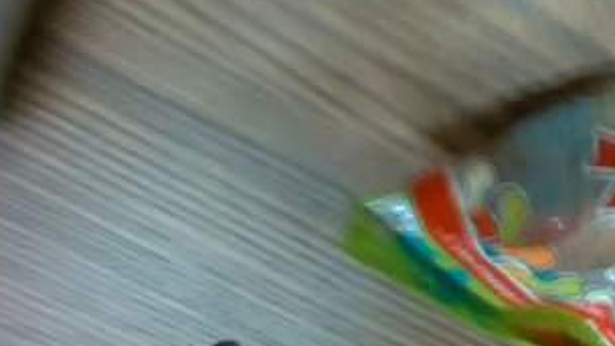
Would you say pixel x=318, y=221 sits under 0.4 m away from the camera? Answer: Yes.
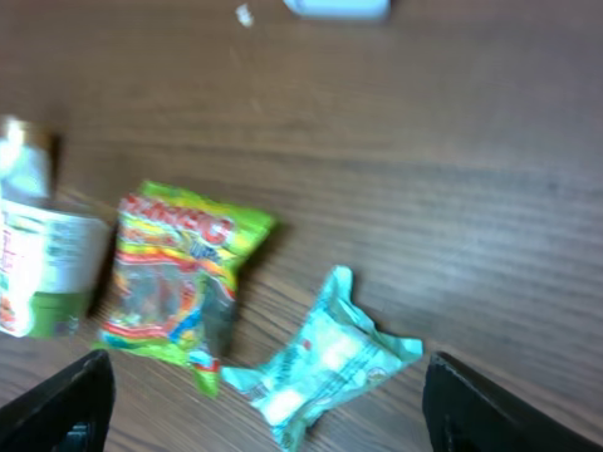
Would you say pixel x=76, y=432 sits under 0.2 m away from the camera? Answer: Yes.
